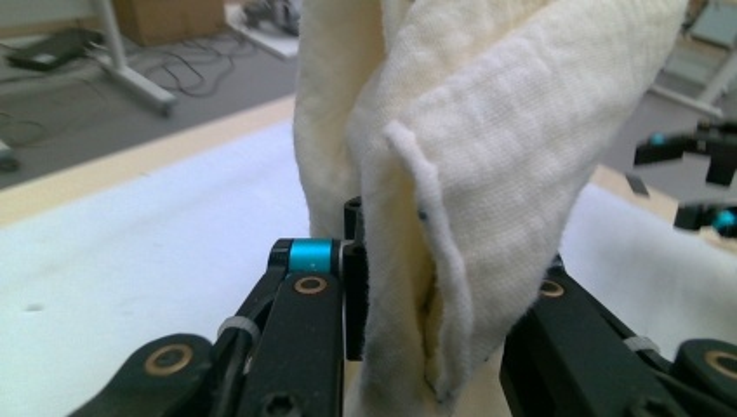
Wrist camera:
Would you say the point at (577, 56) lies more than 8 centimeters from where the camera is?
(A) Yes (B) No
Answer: B
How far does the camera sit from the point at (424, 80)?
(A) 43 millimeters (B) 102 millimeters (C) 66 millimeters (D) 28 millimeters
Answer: C
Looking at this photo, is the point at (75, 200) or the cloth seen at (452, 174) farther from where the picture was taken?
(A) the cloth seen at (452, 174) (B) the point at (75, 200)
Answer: B
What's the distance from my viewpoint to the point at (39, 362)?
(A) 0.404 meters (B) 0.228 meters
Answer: B
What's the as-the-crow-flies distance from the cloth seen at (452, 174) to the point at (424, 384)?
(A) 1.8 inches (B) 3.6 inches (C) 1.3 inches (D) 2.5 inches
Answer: A
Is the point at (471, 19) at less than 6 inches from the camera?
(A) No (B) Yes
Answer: B
